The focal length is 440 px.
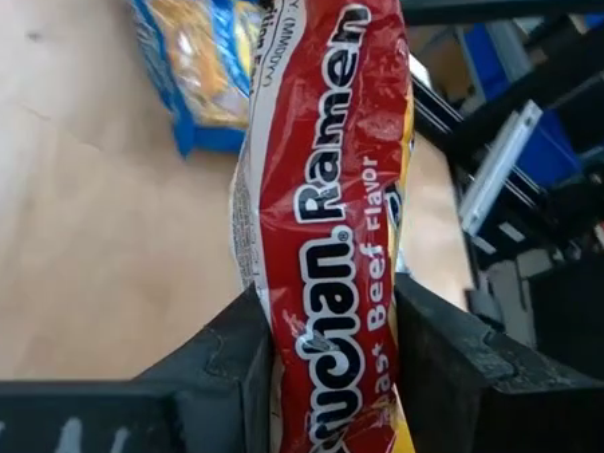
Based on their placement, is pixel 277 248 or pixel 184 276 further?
pixel 184 276

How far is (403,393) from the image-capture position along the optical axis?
0.298 feet

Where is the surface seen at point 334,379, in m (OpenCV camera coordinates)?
(0.006, 0.028, 0.079)

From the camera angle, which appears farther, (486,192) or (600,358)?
(600,358)

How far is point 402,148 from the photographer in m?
0.086

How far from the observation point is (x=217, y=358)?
65 millimetres

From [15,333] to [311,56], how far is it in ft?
0.479

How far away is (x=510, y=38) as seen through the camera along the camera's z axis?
7.967 feet

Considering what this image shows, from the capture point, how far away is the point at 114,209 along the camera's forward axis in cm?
20.3

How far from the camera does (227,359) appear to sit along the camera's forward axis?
0.065 m

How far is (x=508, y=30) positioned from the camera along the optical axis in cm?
247.4

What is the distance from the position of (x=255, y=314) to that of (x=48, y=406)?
49 millimetres

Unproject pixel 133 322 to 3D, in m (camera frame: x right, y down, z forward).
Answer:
(-0.072, 0.041, 0.184)

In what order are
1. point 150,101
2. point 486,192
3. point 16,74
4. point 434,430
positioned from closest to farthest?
1. point 434,430
2. point 16,74
3. point 150,101
4. point 486,192

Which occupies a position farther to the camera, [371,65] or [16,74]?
[16,74]

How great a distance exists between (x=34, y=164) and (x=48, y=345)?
3.15 inches

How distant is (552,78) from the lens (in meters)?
0.435

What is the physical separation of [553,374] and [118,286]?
17.2 cm

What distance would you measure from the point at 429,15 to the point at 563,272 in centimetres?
267.9

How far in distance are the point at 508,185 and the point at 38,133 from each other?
0.531m

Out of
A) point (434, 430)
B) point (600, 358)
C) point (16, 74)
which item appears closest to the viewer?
point (434, 430)

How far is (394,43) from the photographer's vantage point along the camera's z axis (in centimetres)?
8.5

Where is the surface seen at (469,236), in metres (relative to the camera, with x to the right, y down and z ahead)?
(0.175, 0.010, 0.457)
